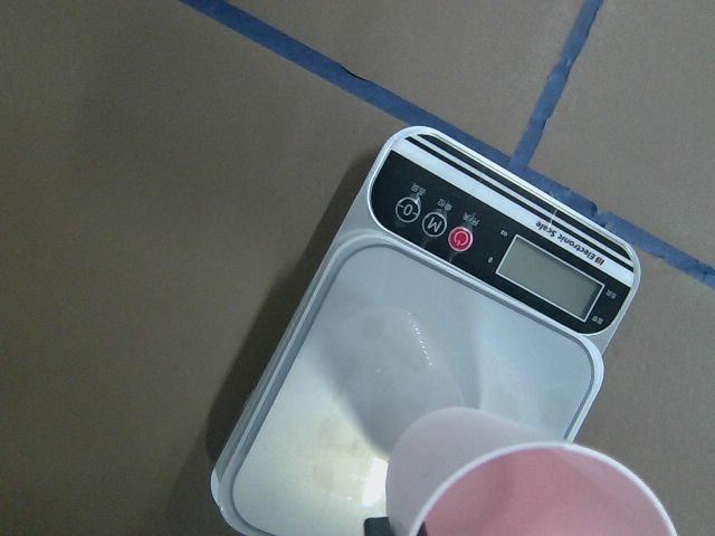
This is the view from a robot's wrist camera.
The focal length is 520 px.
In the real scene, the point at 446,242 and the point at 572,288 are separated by 7 cm, point to point.
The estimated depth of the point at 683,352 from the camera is 29 cm.
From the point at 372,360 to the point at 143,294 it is 11 cm.
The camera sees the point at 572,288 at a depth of 25 cm.
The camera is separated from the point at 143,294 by 25 cm.
